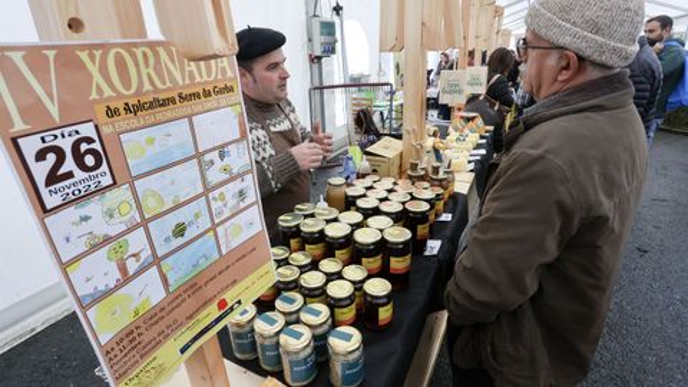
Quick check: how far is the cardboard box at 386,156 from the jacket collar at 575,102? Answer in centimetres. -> 93.1
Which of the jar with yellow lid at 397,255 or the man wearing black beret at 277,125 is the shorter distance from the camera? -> jar with yellow lid
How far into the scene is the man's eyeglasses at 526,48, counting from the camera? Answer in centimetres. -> 98.8
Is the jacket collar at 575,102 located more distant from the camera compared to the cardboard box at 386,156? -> nope
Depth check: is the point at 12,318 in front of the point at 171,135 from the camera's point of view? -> nope
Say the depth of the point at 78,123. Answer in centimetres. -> 49.4
